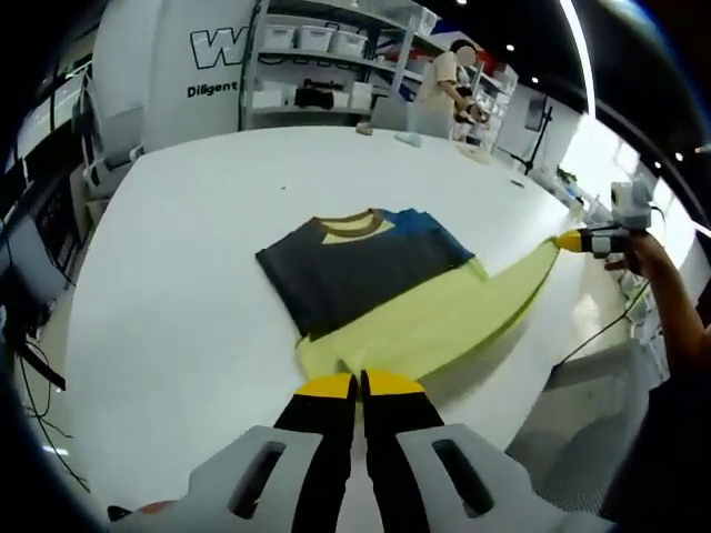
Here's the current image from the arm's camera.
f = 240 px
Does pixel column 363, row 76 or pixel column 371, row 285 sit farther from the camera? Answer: pixel column 363, row 76
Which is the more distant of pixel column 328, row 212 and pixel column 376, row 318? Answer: pixel column 328, row 212
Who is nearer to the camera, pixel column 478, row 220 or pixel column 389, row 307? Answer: pixel column 389, row 307
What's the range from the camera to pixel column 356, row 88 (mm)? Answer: 1859
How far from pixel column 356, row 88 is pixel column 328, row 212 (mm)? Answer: 2193
